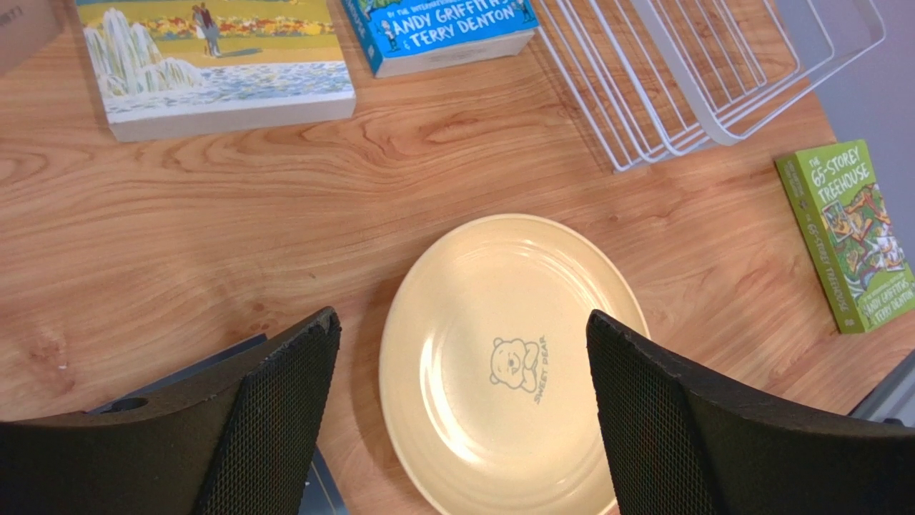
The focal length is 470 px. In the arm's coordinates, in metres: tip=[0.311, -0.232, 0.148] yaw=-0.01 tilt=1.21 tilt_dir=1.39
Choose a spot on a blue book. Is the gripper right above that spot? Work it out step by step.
Blue book: at (420, 34)
Going straight down, the gripper lands at: (365, 357)
Offset right in the picture ≈ 0.016 m
Offset up in the picture ≈ 0.215 m
Picture right, in the arm's axes = (cos(yaw), sin(yaw)) = (cos(-0.01), sin(-0.01)) = (1.000, -0.010)
Picture up, in the arm's axes = (-sin(yaw), cos(yaw)) = (0.010, 1.000)
Move = offset right · picture right + offset up · picture up = 0.016 · (1.000, -0.010) + 0.215 · (0.010, 1.000) = (0.018, 0.215) m
New position = tip + move = (0.311, -0.232) + (0.018, 0.215) = (0.329, -0.017) m
Distance to move = √(0.018² + 0.215²) = 0.216 m
Lined up (within 0.02 m)? 0.216 ≥ 0.02, so no
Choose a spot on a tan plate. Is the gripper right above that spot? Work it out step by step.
Tan plate: at (484, 370)
Going straight down, the gripper lands at: (365, 357)
Offset right in the picture ≈ 0.074 m
Offset up in the picture ≈ -0.005 m
Picture right, in the arm's axes = (cos(yaw), sin(yaw)) = (cos(-0.01), sin(-0.01)) = (1.000, -0.010)
Picture up, in the arm's axes = (-sin(yaw), cos(yaw)) = (0.010, 1.000)
Move = offset right · picture right + offset up · picture up = 0.074 · (1.000, -0.010) + (-0.005) · (0.010, 1.000) = (0.074, -0.006) m
New position = tip + move = (0.311, -0.232) + (0.074, -0.006) = (0.385, -0.238) m
Distance to move = √(0.074² + (-0.006)²) = 0.074 m
Lined up (within 0.02 m)? 0.074 ≥ 0.02, so no
